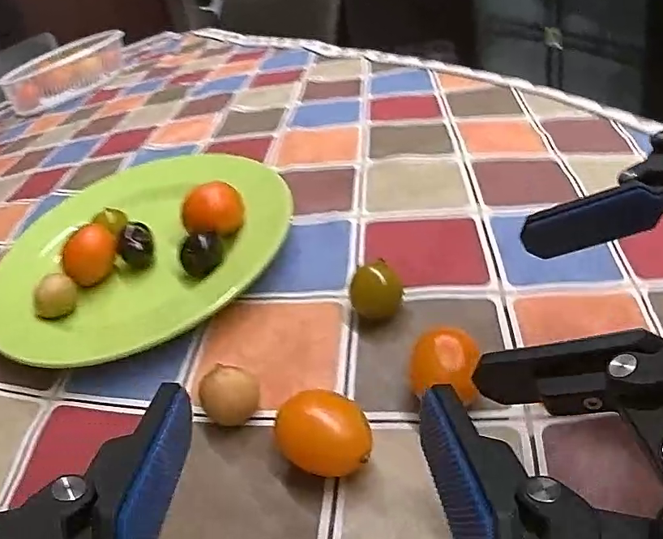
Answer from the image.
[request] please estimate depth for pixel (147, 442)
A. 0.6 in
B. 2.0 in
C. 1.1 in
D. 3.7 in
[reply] D
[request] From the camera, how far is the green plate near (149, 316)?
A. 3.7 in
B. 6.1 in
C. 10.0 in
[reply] C
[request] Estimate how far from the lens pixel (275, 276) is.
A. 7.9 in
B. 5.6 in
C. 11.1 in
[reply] C
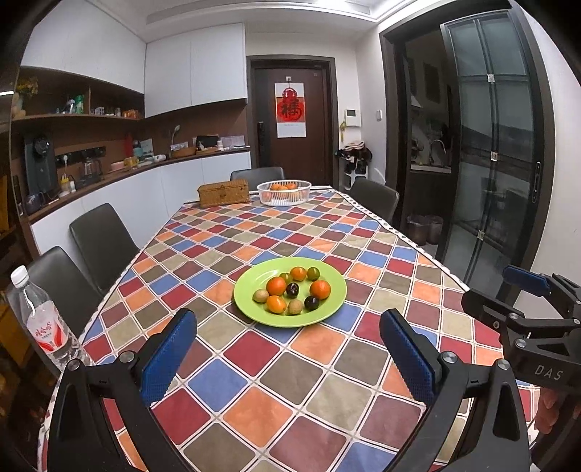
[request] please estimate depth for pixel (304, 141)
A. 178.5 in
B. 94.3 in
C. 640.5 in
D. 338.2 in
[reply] B
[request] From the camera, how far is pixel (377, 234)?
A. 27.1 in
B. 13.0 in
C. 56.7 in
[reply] A
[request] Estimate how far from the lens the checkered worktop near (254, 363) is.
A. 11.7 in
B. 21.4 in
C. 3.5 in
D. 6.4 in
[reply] A
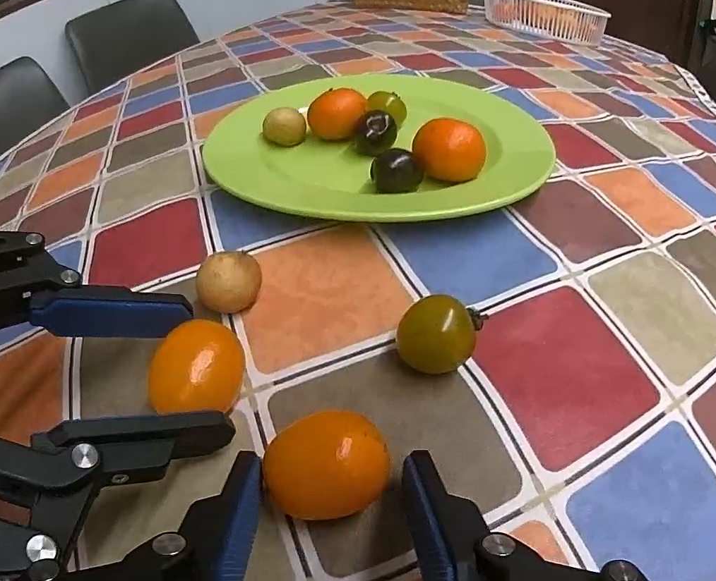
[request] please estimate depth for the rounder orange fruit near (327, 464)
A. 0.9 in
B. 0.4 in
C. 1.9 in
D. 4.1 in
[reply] D
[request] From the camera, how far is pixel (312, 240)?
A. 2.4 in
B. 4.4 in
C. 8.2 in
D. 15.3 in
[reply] C
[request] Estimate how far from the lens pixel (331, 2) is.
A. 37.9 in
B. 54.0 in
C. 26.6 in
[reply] A
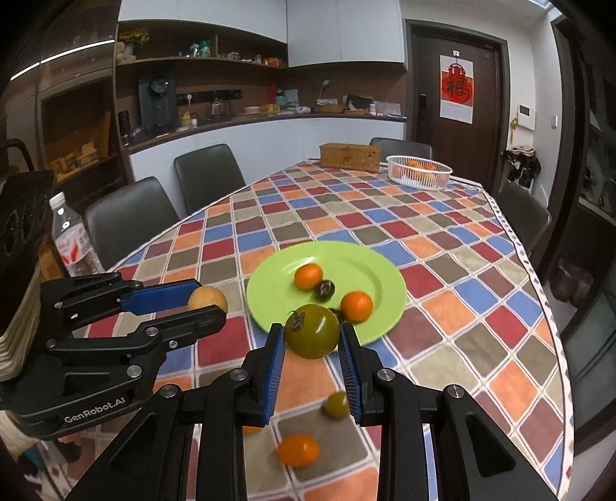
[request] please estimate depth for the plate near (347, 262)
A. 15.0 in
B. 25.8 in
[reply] A
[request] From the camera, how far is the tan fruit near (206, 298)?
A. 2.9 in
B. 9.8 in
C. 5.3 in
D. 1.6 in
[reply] C
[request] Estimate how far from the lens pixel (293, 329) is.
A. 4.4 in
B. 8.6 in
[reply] A
